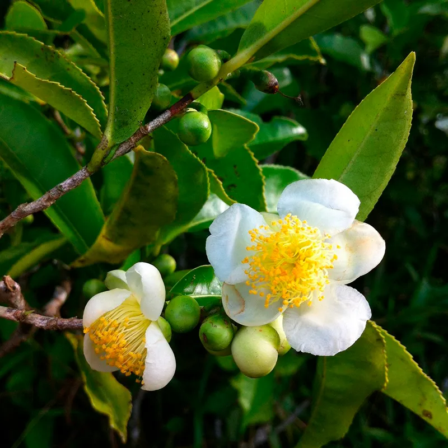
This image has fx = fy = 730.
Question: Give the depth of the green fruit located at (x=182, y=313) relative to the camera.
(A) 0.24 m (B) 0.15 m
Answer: B

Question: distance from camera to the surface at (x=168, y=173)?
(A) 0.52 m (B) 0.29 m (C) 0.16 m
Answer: C

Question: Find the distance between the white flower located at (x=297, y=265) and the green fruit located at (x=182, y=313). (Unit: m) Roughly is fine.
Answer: 0.03 m

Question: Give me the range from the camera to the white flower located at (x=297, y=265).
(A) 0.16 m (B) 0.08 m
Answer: A

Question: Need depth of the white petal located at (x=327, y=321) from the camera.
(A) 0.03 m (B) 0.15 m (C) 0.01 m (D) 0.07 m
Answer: B

